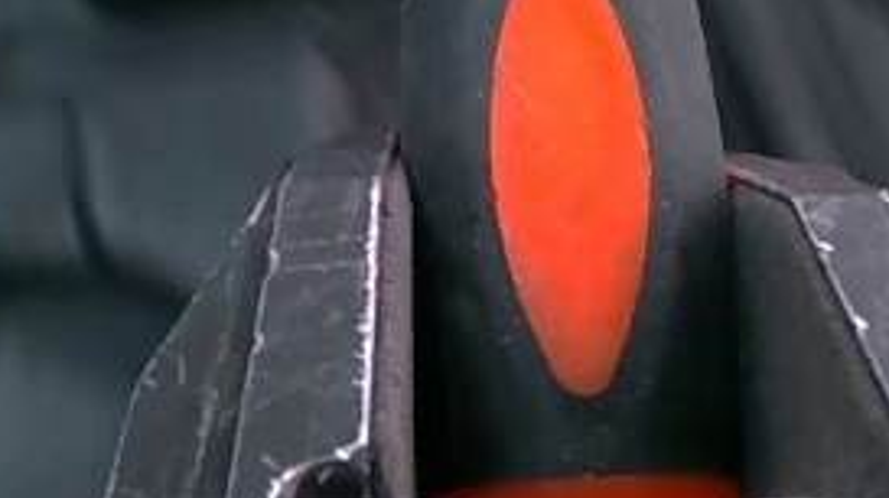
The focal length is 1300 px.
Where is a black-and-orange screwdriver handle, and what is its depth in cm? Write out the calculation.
Location: (561, 151)
Edges: (404, 73), (704, 57)
Apparent size = sqrt((704 - 404)**2 + (73 - 57)**2) = 300 px
Real size ~ 2.1 cm
Distance = focal length * real size / apparent size = 1300 * 2.1 / 300 = 9.1 cm
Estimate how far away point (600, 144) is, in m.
0.087
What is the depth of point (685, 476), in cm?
8.1
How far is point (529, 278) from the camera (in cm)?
8.4
